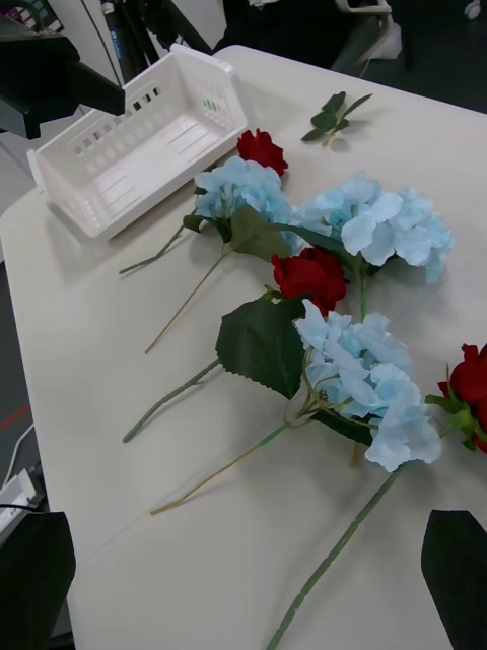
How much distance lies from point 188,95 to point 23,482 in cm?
131.4

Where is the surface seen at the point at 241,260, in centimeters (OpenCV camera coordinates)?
(0.5, -8.9, 54.1)

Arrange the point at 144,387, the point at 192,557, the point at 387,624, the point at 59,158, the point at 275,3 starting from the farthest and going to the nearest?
the point at 275,3 → the point at 59,158 → the point at 144,387 → the point at 192,557 → the point at 387,624

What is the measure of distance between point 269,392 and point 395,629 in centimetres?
21.5

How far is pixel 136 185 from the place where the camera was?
2.473 ft

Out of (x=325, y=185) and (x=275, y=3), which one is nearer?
(x=325, y=185)

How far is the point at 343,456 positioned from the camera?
35.4 centimetres

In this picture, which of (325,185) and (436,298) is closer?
(436,298)

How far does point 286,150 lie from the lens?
0.638 meters

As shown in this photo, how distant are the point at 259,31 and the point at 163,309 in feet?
3.887

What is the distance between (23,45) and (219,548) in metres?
0.447

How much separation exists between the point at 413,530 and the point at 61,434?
0.409 meters

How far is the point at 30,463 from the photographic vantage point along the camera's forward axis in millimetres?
1525

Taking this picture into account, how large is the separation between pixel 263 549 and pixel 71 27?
2.422 m

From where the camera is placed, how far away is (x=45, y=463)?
48.5cm

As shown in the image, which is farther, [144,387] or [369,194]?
[144,387]

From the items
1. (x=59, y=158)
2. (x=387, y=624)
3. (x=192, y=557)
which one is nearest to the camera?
(x=387, y=624)

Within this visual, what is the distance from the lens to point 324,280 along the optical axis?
405 mm

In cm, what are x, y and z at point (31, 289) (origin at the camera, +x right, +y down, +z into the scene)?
(-37.3, -6.6, 71.7)

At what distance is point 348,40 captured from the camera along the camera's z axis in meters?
1.290

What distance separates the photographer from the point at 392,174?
0.518 m

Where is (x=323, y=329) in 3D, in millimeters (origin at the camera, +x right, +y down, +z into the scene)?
(66, 2, 311)

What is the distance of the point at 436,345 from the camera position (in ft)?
1.225
